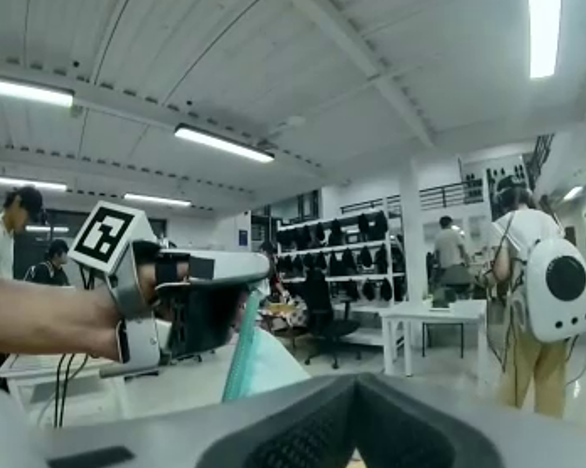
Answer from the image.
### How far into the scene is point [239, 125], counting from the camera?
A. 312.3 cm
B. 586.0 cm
A

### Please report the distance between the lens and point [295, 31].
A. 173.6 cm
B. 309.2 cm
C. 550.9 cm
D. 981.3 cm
A

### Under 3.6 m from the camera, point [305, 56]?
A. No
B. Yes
B

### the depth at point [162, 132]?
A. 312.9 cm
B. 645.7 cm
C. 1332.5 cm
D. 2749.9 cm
A

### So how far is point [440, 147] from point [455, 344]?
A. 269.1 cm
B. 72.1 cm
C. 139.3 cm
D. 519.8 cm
A

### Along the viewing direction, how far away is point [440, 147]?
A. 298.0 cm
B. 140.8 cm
A

